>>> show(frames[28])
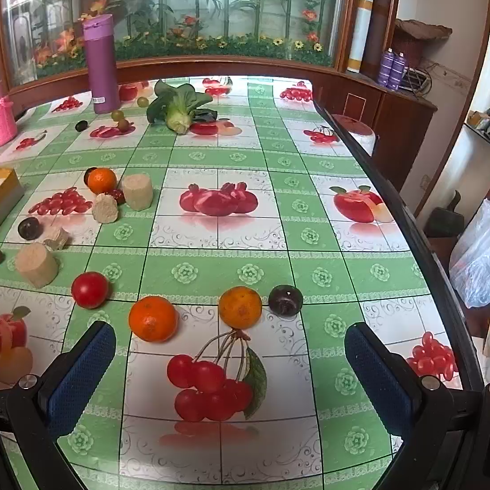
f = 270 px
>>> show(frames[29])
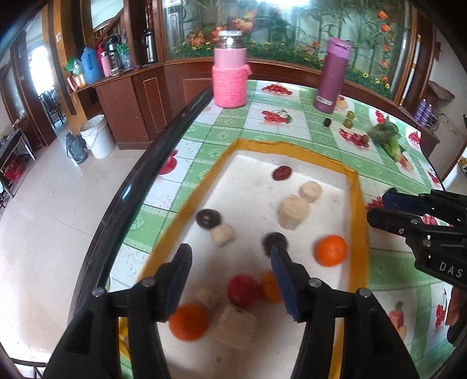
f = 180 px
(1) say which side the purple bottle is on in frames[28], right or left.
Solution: Left
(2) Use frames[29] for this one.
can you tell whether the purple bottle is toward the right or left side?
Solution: Right
